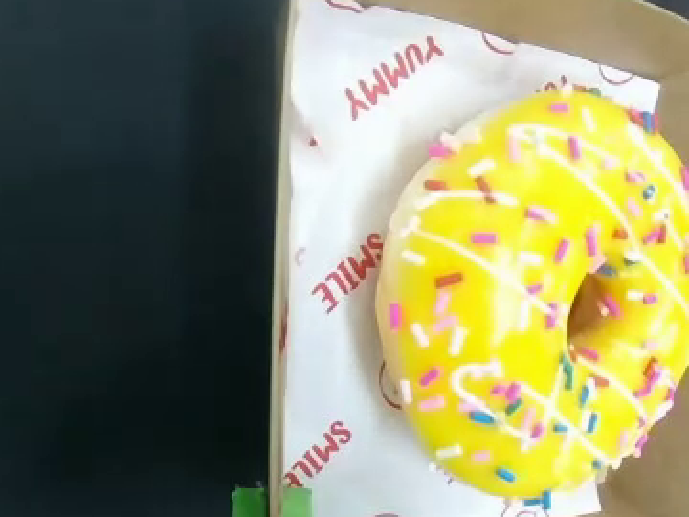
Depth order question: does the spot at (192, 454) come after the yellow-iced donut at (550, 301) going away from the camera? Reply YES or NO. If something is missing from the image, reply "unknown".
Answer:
YES.
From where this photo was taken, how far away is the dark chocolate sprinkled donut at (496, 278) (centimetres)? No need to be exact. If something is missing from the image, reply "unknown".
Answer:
unknown
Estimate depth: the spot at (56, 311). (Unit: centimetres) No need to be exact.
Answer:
It's about 17 cm away.
